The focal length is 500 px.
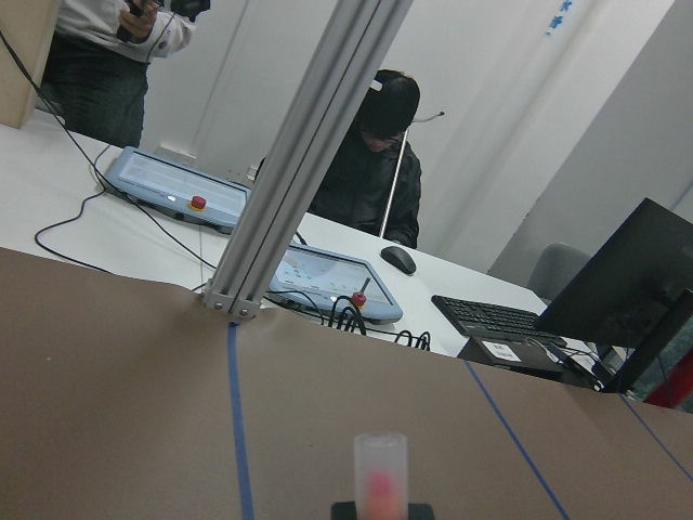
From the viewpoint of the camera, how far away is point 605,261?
0.945m

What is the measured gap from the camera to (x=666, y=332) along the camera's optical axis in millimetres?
1057

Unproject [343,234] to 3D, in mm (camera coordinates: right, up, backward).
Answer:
(-8, 75, -1364)

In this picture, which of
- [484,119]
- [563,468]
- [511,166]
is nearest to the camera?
[563,468]

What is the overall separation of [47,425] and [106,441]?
1.78 inches

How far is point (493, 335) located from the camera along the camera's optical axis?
119.6cm

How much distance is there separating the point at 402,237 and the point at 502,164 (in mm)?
1014

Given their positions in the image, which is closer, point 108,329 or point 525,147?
point 108,329

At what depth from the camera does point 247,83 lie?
233.7cm

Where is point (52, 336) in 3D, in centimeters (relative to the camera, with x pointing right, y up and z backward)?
(-27.0, -6.8, -46.1)

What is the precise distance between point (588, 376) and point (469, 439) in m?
0.673

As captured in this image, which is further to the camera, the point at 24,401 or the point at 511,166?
the point at 511,166

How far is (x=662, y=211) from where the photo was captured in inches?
36.50

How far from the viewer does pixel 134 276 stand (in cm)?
77.6

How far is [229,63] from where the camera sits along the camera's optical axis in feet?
7.470

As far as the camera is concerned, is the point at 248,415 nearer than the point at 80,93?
Yes

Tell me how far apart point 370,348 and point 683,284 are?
0.822 metres

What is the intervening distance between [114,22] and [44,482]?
124.3 cm

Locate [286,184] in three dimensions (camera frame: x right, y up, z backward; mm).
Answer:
(-65, 84, -543)

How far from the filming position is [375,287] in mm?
1081

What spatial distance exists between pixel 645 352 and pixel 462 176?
1751mm

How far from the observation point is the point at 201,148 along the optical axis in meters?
2.430

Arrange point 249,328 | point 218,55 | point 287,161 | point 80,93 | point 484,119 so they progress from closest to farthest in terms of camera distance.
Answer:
1. point 287,161
2. point 249,328
3. point 80,93
4. point 218,55
5. point 484,119
